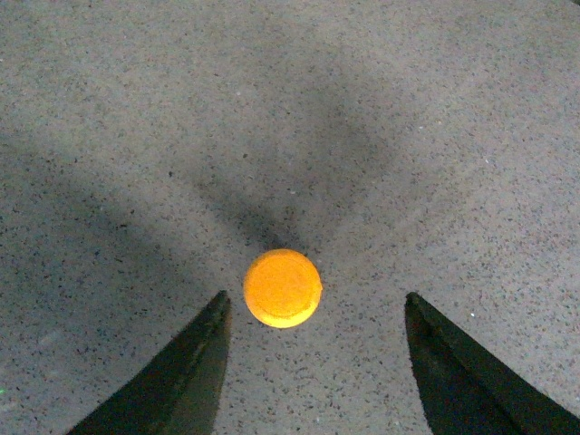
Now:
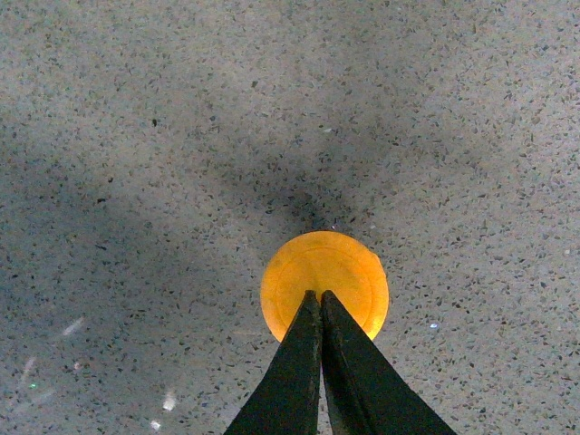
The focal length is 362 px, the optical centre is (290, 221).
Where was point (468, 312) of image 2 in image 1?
[380, 325]
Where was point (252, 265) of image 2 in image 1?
[231, 282]
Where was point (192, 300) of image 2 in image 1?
[184, 304]
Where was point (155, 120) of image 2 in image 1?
[171, 173]
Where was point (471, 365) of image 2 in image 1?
[380, 363]
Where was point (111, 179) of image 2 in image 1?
[132, 211]
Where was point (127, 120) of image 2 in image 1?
[150, 171]
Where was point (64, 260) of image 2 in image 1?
[88, 267]
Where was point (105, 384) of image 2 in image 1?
[107, 365]
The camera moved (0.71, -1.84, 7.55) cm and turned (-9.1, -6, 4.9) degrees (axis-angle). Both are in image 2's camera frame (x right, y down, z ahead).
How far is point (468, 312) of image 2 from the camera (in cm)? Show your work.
Match in image 1: (380, 325)
Lens distortion: small
Corrected for the turn = (380, 325) rotated by (9.1, 6, -4.9) degrees = (424, 258)
Disparity in y = 258 - 312 = -54 px
Pixels from centre = 258 - 221 = 37 px
Depth = (focal length * move down - pixels from centre * move ahead) / disparity = (362 * (-1.84) - 37 * 7.55) / (-54) = (-666.08 - 279.35) / (-54) = -945.43 / (-54) = 17.5 cm
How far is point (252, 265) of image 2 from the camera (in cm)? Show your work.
Match in image 1: (231, 282)
Lens distortion: small
Corrected for the turn = (231, 282) rotated by (9.1, 6, -4.9) degrees = (273, 227)
Disparity in y = 227 - 265 = -38 px
Pixels from centre = 227 - 221 = 6 px
Depth = (focal length * move down - pixels from centre * move ahead) / disparity = (362 * (-1.84) - 6 * 7.55) / (-38) = (-666.08 - 45.3) / (-38) = -711.38 / (-38) = 18.7 cm
